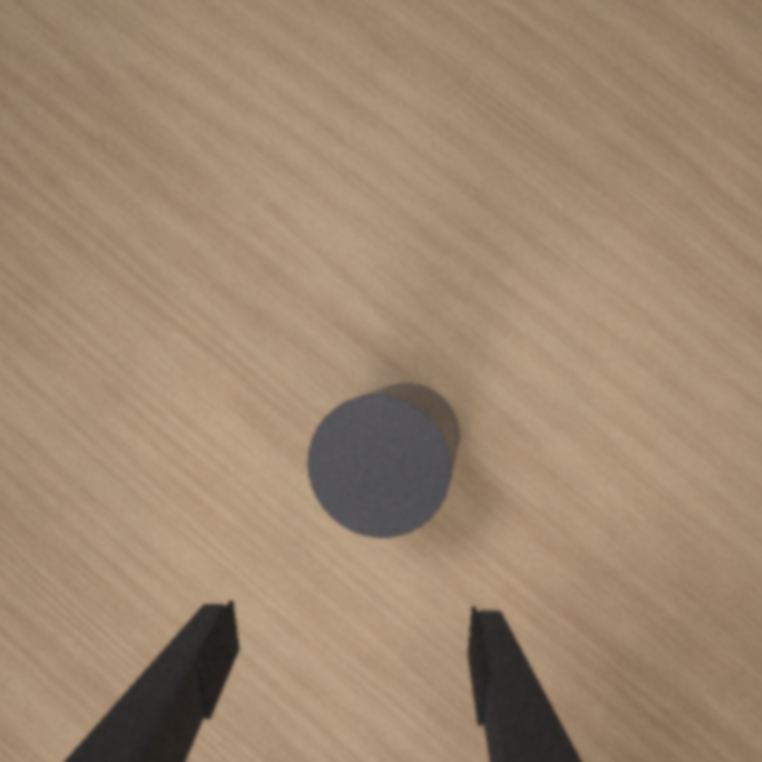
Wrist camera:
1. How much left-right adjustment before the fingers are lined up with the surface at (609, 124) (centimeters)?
9.0 cm to the right
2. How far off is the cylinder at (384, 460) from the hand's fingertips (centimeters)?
5.8 cm
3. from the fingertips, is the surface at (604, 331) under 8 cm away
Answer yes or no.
no
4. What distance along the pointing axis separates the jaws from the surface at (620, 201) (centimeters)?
12.6 cm
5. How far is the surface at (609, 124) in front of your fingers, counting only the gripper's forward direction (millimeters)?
133 mm
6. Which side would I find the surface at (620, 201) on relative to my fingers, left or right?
right
